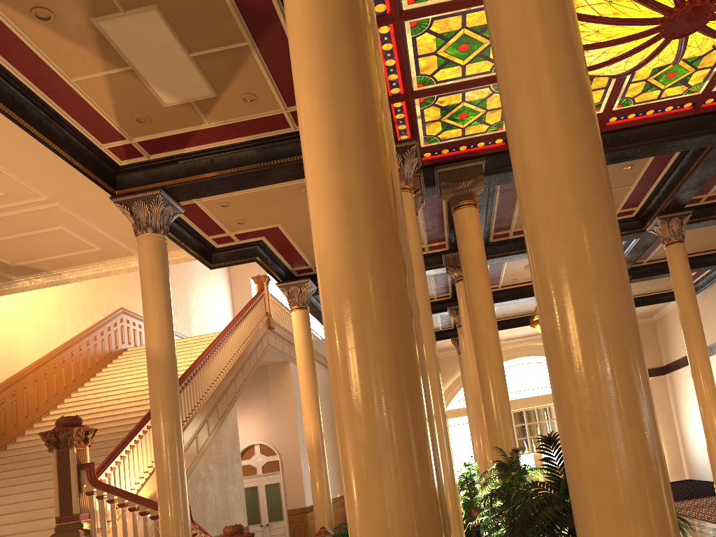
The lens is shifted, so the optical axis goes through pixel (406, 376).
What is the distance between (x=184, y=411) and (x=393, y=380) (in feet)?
30.4

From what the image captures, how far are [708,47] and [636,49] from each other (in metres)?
1.71

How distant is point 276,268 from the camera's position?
451 inches

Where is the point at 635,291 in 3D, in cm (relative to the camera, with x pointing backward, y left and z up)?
(-1849, -696, 258)

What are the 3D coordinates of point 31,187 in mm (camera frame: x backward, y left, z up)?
(-7788, 4826, 2422)

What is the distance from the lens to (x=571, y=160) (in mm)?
2218

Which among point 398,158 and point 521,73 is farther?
point 398,158

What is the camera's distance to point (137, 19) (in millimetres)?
5233

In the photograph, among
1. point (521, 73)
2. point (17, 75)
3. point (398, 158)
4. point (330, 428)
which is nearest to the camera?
point (521, 73)

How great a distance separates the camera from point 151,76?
5.96m

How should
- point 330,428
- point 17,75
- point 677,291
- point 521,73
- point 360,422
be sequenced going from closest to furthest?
point 360,422, point 521,73, point 17,75, point 677,291, point 330,428

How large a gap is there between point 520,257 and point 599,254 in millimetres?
10579

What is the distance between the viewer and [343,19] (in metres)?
2.40

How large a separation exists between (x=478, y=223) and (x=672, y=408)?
1793cm

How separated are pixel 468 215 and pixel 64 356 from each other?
10.3 m

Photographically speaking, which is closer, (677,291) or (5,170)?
(5,170)

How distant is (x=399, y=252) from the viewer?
7.71 ft

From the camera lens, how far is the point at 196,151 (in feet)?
24.1

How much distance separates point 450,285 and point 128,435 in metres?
8.35

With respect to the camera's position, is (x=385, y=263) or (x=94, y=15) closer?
(x=385, y=263)

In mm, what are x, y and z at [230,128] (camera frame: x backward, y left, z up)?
(-7012, 2065, 2867)

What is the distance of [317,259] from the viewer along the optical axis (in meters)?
2.36

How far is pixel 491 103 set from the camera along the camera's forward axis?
7294mm
